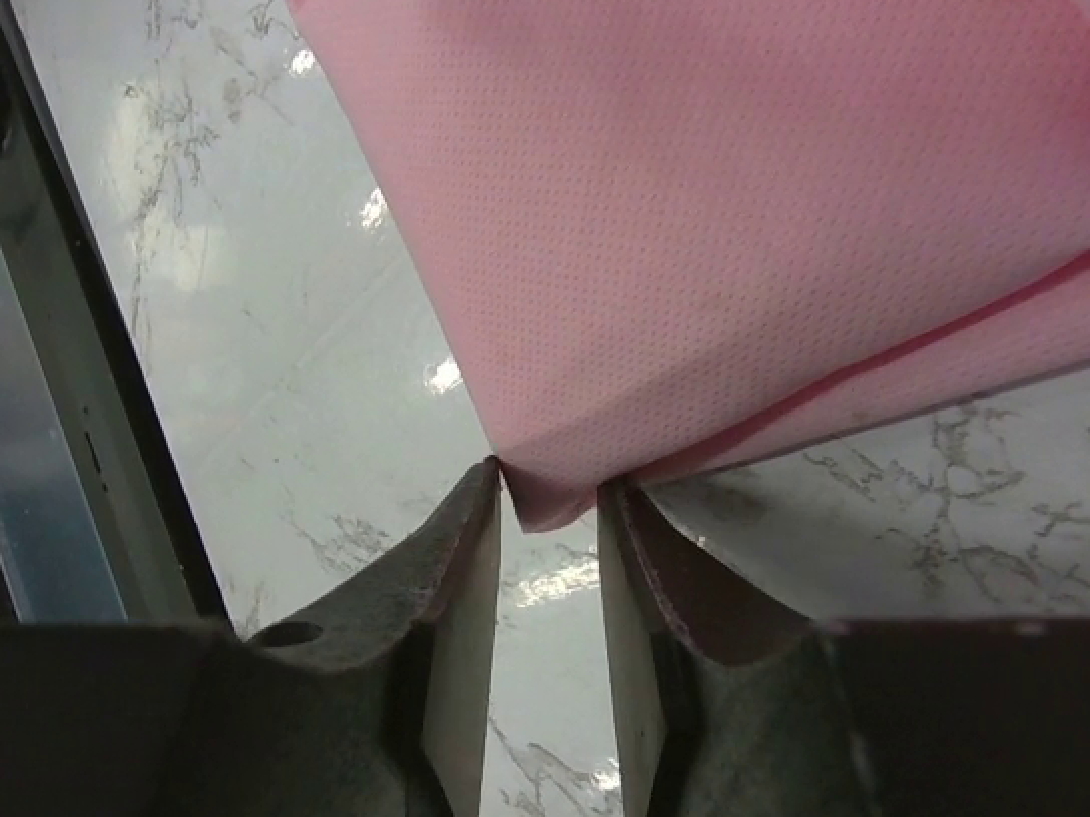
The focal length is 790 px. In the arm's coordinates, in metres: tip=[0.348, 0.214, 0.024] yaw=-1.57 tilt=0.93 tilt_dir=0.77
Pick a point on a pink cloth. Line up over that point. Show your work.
Pink cloth: pixel (750, 177)
Spot straight below the gripper: (547, 489)
Gap right in the picture ≈ 0.045 m
Gap up in the picture ≈ 0.057 m
Picture right, in the arm's axes = (cos(yaw), sin(yaw)) = (cos(-1.57), sin(-1.57)) = (0.001, -1.000)
Picture up, in the arm's axes = (-sin(yaw), cos(yaw)) = (1.000, 0.001)
Move = gap right * picture right + gap up * picture up = 0.045 * (0.001, -1.000) + 0.057 * (1.000, 0.001) = (0.057, -0.045) m
Target = tip + move = (0.348, 0.214) + (0.057, -0.045) = (0.405, 0.169) m
Distance to move = sqrt(0.057^2 + (-0.045)^2) = 0.073 m
Lined up to begin with (within 0.02 m)? 0.073 >= 0.02, so no
